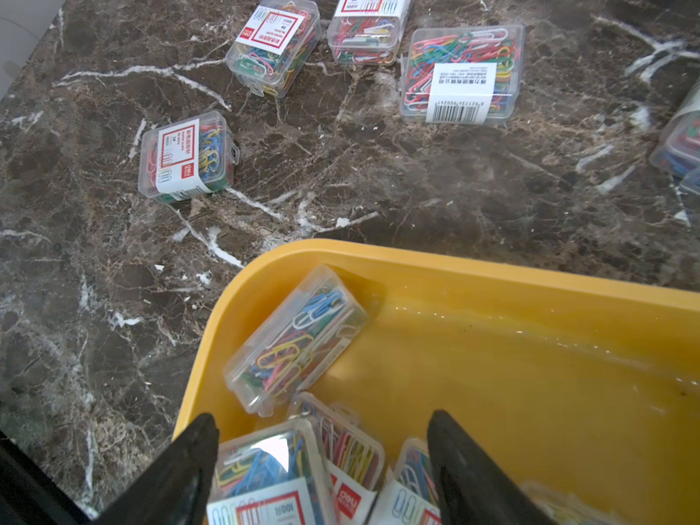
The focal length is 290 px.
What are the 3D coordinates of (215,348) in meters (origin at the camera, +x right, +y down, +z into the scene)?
(-0.061, 0.036, 0.126)

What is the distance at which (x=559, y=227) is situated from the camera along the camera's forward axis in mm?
179

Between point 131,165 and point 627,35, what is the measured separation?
1.234ft

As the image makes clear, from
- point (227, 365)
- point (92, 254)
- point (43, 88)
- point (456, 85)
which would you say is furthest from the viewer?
point (43, 88)

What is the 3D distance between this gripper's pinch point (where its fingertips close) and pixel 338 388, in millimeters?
79

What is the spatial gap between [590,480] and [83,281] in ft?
1.14

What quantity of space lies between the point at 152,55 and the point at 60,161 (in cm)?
13.2

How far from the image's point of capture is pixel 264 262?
0.440 feet

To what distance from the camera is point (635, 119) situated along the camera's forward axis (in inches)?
7.44

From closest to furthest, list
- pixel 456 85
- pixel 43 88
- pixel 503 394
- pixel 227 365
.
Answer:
1. pixel 227 365
2. pixel 503 394
3. pixel 456 85
4. pixel 43 88

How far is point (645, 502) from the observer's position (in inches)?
5.65

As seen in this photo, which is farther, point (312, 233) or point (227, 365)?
point (312, 233)

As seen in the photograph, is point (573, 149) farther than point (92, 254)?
No

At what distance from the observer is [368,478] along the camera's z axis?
13.6cm

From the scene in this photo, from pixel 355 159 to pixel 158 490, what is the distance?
194 mm

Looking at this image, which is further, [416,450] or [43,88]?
[43,88]

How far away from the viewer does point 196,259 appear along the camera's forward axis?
0.21 m

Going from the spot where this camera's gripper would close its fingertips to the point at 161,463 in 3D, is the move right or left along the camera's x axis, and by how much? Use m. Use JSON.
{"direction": "left", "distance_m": 0.038}

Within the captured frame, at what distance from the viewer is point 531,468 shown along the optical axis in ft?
0.50

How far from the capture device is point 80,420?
192 mm

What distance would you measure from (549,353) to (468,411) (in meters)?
0.05

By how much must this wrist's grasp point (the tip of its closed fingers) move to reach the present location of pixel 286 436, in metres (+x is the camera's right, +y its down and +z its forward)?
(-0.020, 0.021, 0.032)

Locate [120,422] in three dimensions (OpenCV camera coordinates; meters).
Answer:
(-0.158, 0.103, 0.188)

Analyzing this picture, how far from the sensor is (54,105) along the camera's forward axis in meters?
0.28

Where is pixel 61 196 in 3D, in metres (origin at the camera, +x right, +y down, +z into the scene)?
(-0.268, -0.057, 0.248)

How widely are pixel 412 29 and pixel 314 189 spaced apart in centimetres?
14.2

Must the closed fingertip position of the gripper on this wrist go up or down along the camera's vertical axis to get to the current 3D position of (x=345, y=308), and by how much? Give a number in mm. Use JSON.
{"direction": "up", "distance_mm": 30}
